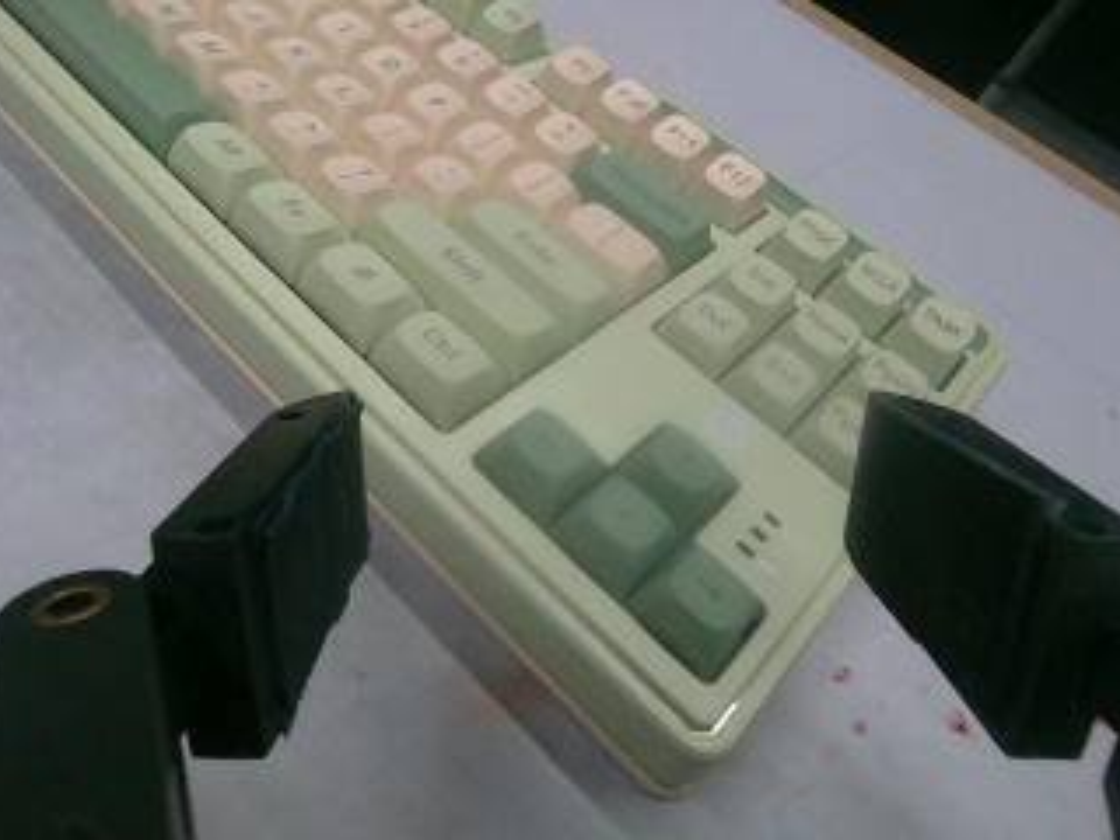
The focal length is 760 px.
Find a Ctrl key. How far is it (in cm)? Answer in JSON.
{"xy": [432, 362], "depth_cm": 14.5}
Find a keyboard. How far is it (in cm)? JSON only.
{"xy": [470, 236], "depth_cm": 17.3}
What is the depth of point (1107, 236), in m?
0.343
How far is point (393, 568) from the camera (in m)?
0.148
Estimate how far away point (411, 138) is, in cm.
18.5
